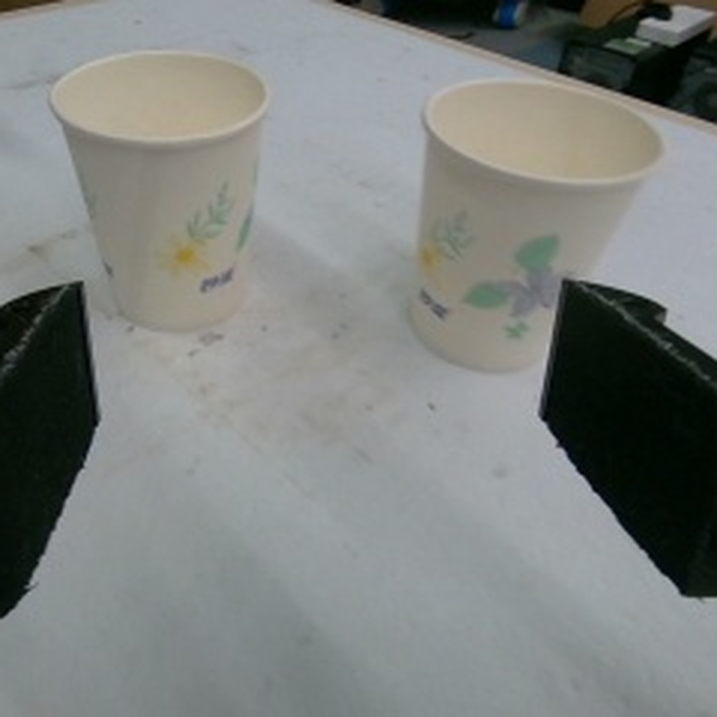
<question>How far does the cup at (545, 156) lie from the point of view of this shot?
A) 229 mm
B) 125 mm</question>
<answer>A</answer>
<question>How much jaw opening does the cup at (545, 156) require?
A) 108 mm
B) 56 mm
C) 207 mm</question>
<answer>B</answer>
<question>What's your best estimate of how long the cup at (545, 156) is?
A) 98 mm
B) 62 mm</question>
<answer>A</answer>
